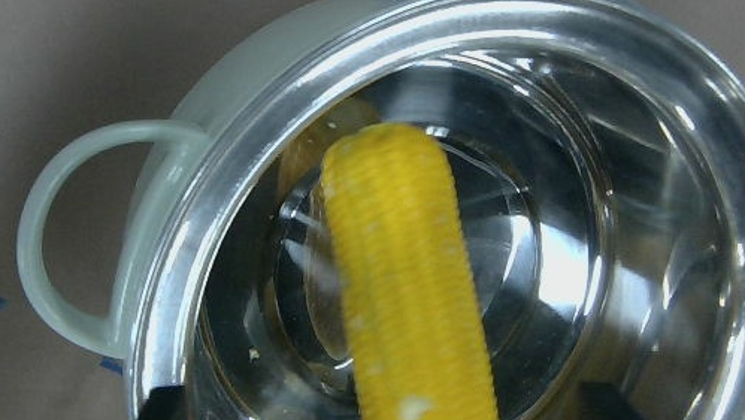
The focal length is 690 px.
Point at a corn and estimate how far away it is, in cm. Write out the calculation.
Position in the image: (411, 304)
Edge pixels: (346, 335), (478, 310)
Size in pixels = √((478 - 346)² + (335 - 310)²) = 134 px
Physical size ≈ 4.5 cm
Distance from the camera = focal length × physical size / size in pixels = 690 × 4.5 / 134 = 23.2 cm
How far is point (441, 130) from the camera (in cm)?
30.1
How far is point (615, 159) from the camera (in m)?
0.29
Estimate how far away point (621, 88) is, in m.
0.25
